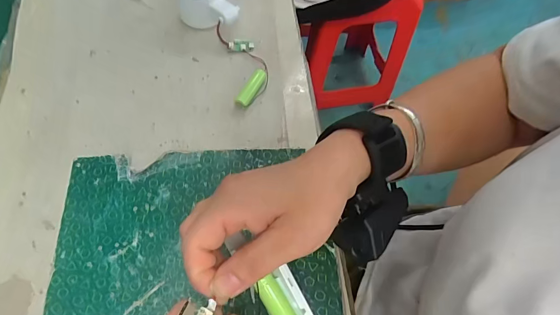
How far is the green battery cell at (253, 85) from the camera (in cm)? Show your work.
Opposite edges: (265, 71), (240, 106)
Actual span ~ 4.6 cm
Apparent span = sqrt((265 - 240)**2 + (106 - 71)**2) = 43 px
Focal length ~ 330 px
Depth = focal length * actual span / apparent span = 330 * 4.6 / 43 = 35.3 cm
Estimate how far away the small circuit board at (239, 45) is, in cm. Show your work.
Opposite edges: (227, 46), (254, 46)
Actual span ~ 3.1 cm
Apparent span = 254 - 227 = 27 px
Depth = focal length * actual span / apparent span = 330 * 3.1 / 27 = 37.9 cm
